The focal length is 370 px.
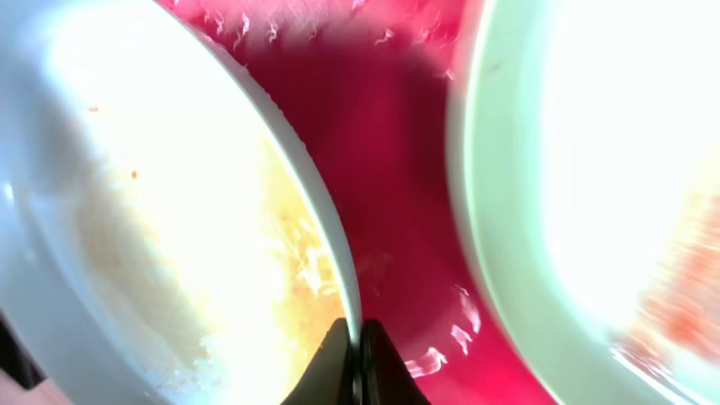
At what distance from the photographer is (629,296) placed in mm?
89

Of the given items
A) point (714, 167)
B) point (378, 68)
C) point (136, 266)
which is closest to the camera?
point (714, 167)

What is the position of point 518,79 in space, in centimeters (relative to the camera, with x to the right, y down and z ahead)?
(3.9, -3.0, 8.9)

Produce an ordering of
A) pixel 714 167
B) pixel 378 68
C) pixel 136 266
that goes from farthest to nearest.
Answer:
pixel 136 266
pixel 378 68
pixel 714 167

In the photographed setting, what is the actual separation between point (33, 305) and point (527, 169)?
178mm

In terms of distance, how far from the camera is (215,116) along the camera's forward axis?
10.5cm

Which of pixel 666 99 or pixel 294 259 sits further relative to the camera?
pixel 294 259

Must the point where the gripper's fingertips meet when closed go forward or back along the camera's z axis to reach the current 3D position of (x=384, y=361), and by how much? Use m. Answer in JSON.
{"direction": "back", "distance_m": 0.026}

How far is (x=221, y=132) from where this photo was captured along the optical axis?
0.106 m

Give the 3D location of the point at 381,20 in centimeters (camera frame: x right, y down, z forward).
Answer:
(0.7, -5.0, 10.0)

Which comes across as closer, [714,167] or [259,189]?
[714,167]

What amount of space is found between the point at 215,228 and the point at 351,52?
0.069m

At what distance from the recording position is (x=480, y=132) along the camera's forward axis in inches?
3.77

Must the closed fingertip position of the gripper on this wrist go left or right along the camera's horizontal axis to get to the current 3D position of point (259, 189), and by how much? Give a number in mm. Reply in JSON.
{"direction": "left", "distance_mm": 28}

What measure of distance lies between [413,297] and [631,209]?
0.064 meters

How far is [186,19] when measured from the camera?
0.424 ft

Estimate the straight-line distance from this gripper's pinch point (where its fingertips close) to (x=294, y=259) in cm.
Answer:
2.9

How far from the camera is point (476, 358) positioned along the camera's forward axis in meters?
0.114

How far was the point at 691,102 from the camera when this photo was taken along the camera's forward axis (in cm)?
7.5

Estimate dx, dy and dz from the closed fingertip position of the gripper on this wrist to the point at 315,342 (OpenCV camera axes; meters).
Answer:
(-0.013, 0.009, 0.018)

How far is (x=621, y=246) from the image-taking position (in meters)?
0.087

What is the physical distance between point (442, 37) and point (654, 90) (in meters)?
0.048

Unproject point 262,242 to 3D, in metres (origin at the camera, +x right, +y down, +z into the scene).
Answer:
(-0.029, 0.013, 0.111)

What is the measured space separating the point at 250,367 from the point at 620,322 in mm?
111

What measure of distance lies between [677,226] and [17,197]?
19.9 cm

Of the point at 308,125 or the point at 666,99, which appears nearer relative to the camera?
the point at 666,99

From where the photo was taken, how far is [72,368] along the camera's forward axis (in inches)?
5.44
